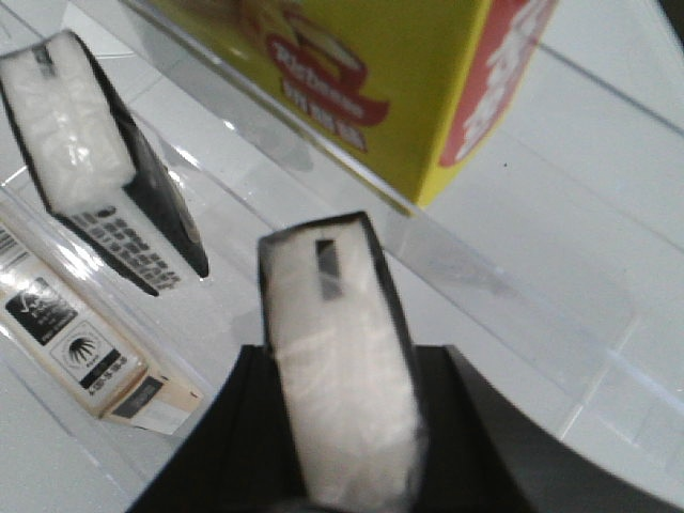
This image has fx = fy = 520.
[request] How far is the point at (197, 391) from me, looking through this camera? Use cm. Just the number.
[reply] 23.9
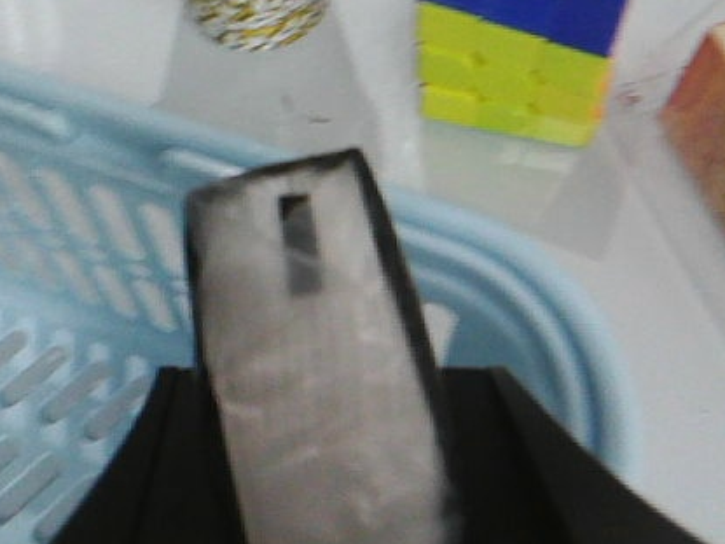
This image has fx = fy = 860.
[request] How far is the point at (437, 259) from me, looking through this camera? Use cm. Just the number.
[reply] 24.0
